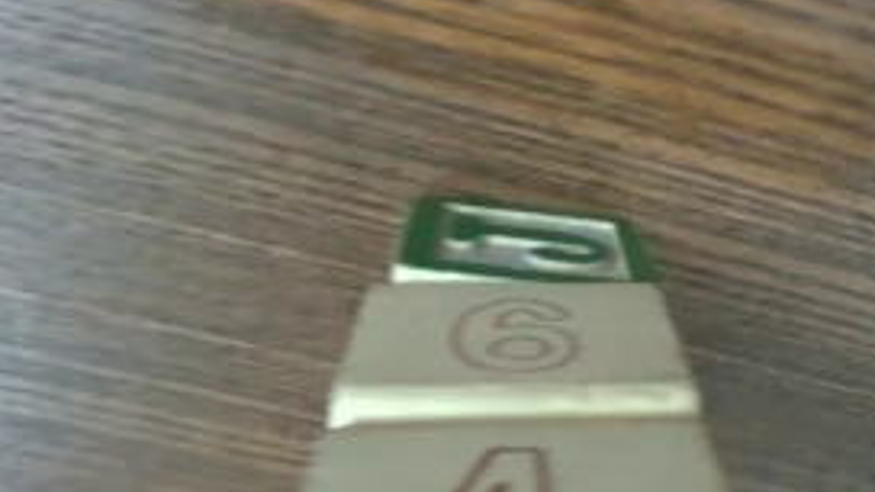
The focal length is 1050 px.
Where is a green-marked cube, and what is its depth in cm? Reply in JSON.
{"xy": [477, 239], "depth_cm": 12.5}
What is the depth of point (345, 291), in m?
0.145
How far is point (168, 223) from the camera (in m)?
0.141
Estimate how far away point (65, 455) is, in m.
0.153
